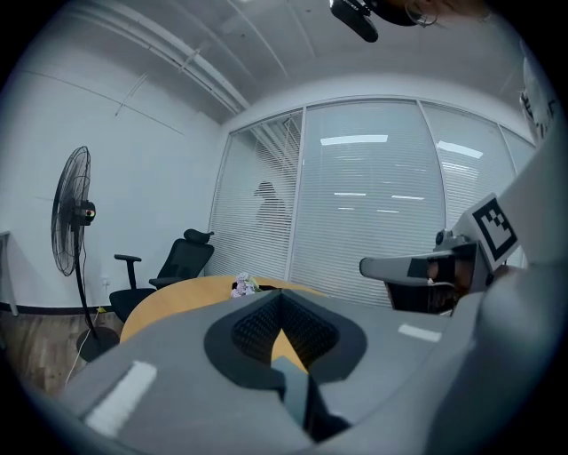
Q1. Which object has the greater depth, the spot at (319, 187) or the spot at (200, 214)?
(1) the spot at (319, 187)
(2) the spot at (200, 214)
A1. 2

Q2. Which object has the greater depth, the spot at (231, 170) or the spot at (171, 292)?
(1) the spot at (171, 292)
(2) the spot at (231, 170)
A2. 2

Q3. Which object has the greater depth, the spot at (311, 285) or the spot at (277, 143)?
(1) the spot at (311, 285)
(2) the spot at (277, 143)
A3. 2

